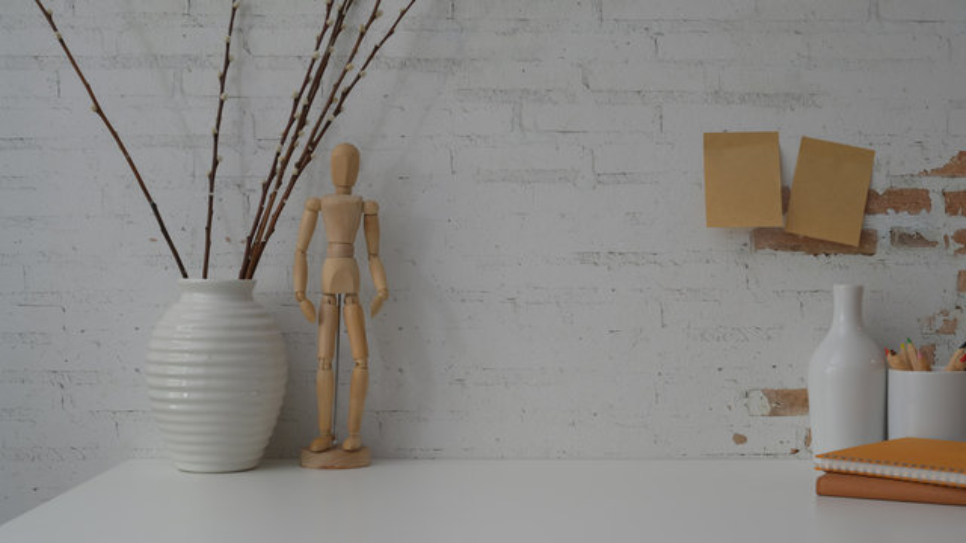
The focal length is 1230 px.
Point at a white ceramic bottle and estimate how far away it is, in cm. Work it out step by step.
Pixel: (847, 380)
Edges: (846, 447), (849, 285)
Span in the image = sqrt((849 - 846)**2 + (447 - 285)**2) = 162 px
Actual span ~ 15.6 cm
Distance from the camera = focal length * actual span / span in the image = 1230 * 15.6 / 162 = 118.4 cm
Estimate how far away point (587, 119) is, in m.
1.268
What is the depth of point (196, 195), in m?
1.263
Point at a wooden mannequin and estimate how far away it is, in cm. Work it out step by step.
Pixel: (329, 309)
Edges: (335, 466), (341, 144)
Span in the image = sqrt((341 - 335)**2 + (466 - 144)**2) = 322 px
Actual span ~ 31.6 cm
Distance from the camera = focal length * actual span / span in the image = 1230 * 31.6 / 322 = 120.7 cm
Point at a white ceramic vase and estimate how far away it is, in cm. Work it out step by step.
Pixel: (216, 376)
Edges: (216, 281), (216, 471)
Span in the image = 471 - 281 = 190 px
Actual span ~ 18.0 cm
Distance from the camera = focal length * actual span / span in the image = 1230 * 18.0 / 190 = 116.5 cm
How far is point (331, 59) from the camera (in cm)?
126.3
